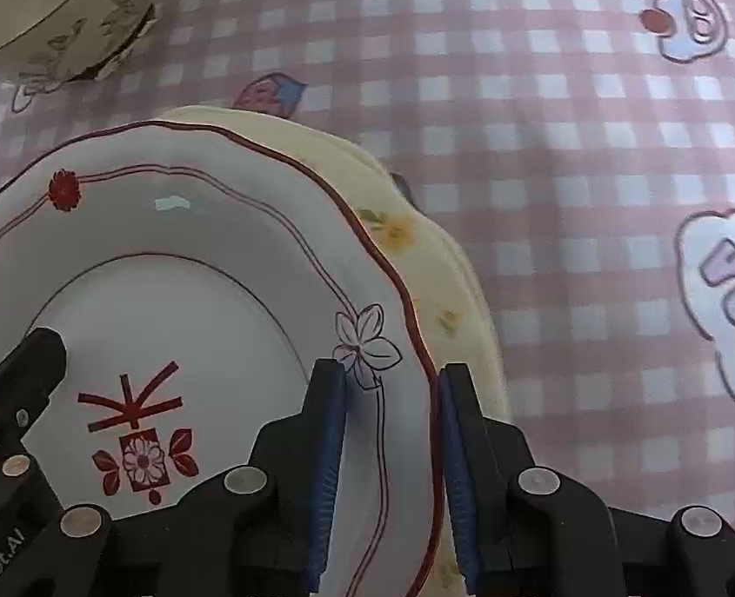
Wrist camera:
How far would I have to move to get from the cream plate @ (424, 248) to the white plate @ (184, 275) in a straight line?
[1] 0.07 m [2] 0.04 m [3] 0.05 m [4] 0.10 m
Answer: [1]
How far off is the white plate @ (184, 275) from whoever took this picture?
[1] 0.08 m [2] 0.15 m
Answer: [2]
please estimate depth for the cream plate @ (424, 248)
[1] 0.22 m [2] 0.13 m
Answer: [2]
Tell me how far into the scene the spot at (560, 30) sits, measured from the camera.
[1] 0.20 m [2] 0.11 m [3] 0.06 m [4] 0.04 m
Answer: [1]
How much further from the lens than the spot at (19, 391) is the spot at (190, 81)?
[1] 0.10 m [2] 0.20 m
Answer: [1]
